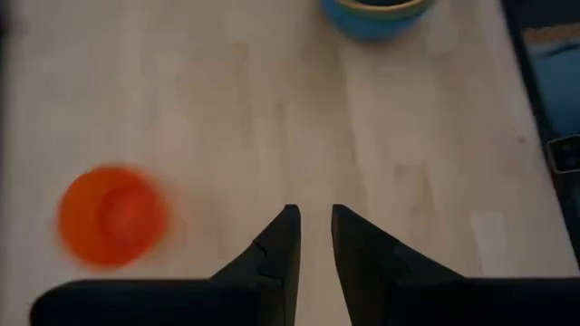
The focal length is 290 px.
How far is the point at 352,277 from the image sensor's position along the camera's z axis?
0.083m

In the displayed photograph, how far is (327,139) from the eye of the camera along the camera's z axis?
392 millimetres

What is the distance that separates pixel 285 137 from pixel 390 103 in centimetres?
15.0

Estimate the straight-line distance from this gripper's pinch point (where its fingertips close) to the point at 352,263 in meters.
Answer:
0.030

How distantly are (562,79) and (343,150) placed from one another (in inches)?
12.99

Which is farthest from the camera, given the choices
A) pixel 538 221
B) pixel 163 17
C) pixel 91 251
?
pixel 163 17

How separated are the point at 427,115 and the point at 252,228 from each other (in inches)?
10.97

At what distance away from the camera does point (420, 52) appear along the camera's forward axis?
0.415 metres

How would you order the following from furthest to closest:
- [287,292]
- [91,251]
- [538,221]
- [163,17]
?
[163,17], [538,221], [91,251], [287,292]

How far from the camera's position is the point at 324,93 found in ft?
1.323

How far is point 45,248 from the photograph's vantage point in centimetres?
36.7

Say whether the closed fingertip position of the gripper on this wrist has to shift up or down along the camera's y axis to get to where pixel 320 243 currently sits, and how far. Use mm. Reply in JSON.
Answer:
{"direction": "down", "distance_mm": 78}

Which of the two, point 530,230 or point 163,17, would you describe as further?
point 163,17

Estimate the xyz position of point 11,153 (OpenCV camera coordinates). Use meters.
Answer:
(-0.376, -0.017, 0.389)

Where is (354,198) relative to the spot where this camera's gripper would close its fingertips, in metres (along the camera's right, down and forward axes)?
(0.070, 0.023, 0.269)

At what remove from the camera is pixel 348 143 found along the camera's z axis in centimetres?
39.1

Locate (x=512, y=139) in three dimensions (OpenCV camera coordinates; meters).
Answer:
(0.298, -0.037, 0.393)

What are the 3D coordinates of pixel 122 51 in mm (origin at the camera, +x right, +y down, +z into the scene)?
(-243, -165, 416)

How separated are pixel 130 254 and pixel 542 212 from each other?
1.698 ft

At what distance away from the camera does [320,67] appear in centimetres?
41.0

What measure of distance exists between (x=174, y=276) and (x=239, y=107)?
9.16 inches

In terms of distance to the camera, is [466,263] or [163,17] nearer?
[466,263]

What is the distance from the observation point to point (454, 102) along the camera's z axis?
402 mm

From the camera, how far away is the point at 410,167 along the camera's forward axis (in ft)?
1.265

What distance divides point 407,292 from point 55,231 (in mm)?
457

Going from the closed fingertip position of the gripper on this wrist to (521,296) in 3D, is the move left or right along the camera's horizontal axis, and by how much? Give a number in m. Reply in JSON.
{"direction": "right", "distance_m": 0.018}

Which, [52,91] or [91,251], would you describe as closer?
[91,251]
